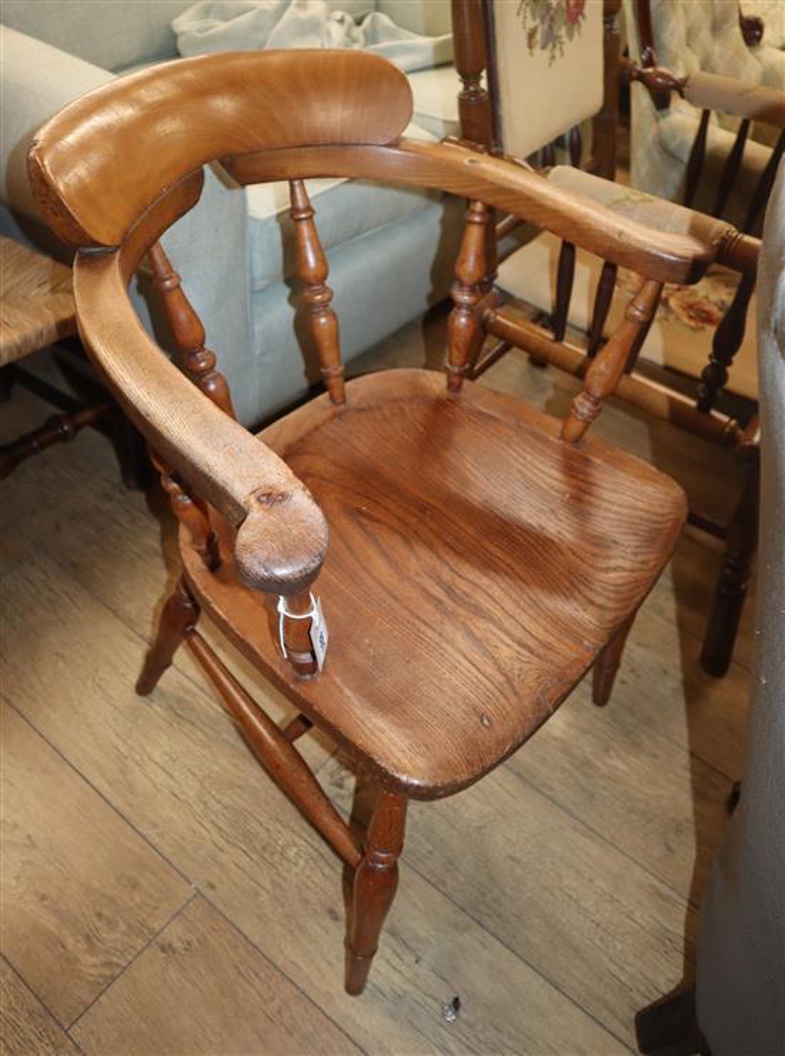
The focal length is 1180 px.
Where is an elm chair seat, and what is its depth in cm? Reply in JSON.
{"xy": [453, 572], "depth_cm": 107.2}
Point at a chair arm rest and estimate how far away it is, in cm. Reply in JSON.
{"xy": [495, 194], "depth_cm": 108.4}
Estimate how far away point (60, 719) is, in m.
1.405
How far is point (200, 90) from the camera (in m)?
1.010
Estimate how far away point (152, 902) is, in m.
1.260
